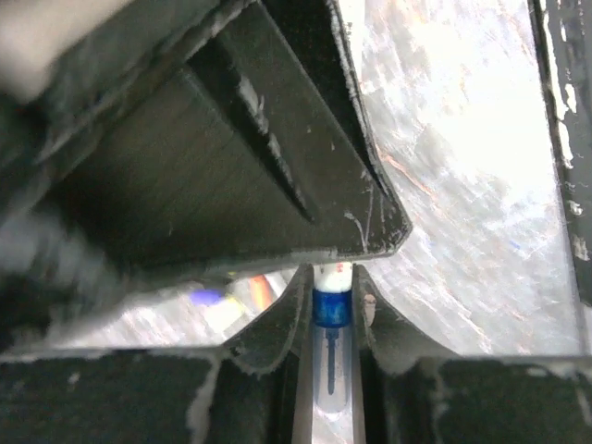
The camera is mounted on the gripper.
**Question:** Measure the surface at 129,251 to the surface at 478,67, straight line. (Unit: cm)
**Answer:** 24 centimeters

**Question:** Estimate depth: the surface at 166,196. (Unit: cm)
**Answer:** 9 centimeters

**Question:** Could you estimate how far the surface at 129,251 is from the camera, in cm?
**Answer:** 8 centimeters

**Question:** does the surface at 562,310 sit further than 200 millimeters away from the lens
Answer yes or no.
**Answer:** yes

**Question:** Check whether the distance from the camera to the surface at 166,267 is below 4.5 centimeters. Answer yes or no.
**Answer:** no

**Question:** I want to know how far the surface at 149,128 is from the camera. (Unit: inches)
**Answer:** 3 inches

